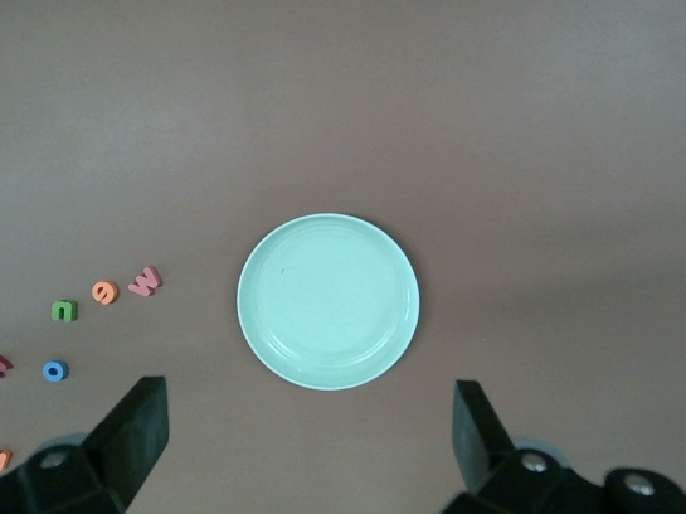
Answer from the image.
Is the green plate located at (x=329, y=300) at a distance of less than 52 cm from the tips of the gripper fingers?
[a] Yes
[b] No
a

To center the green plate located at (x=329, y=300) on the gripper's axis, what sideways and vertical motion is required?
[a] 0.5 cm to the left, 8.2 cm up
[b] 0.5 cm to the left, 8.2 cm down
b

